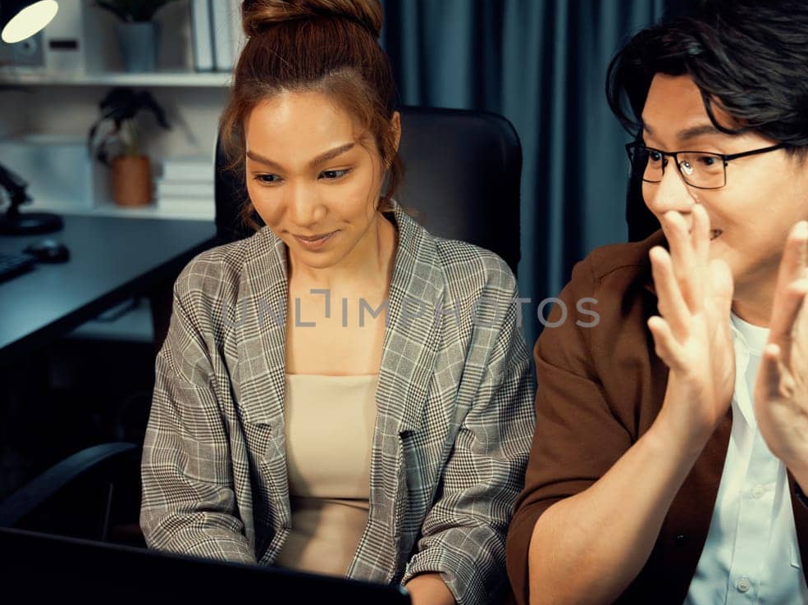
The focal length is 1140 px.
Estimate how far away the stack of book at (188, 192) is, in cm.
293.2
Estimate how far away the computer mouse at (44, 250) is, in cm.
237.9
